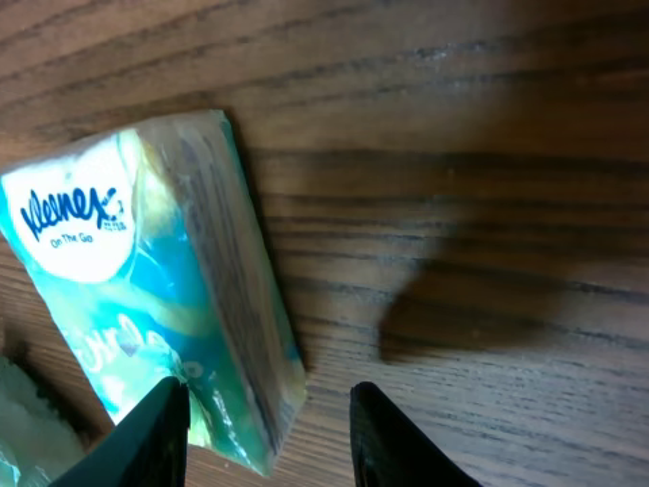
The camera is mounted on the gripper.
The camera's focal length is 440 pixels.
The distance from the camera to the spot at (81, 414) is 0.182 metres.
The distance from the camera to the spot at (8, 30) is 0.097 metres.
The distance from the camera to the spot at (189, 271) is 0.078 metres.
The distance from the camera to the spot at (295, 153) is 0.087 metres.
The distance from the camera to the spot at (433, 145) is 0.078 metres.
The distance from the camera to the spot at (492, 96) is 0.071 metres.
